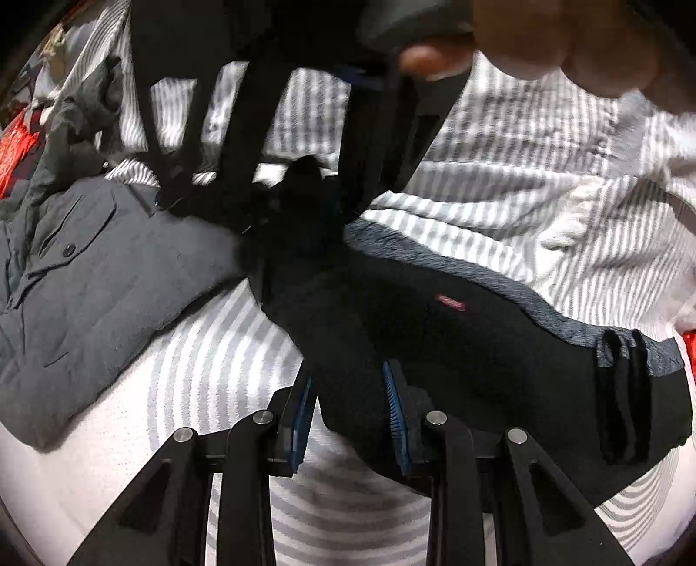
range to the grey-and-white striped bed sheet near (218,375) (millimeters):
156
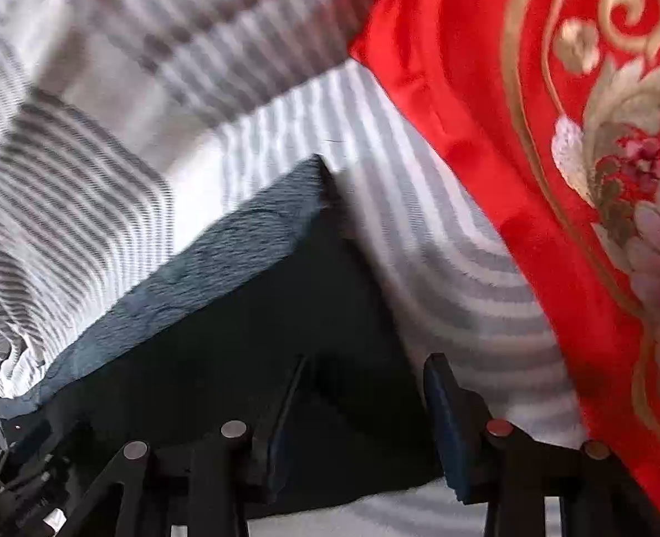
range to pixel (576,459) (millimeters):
57
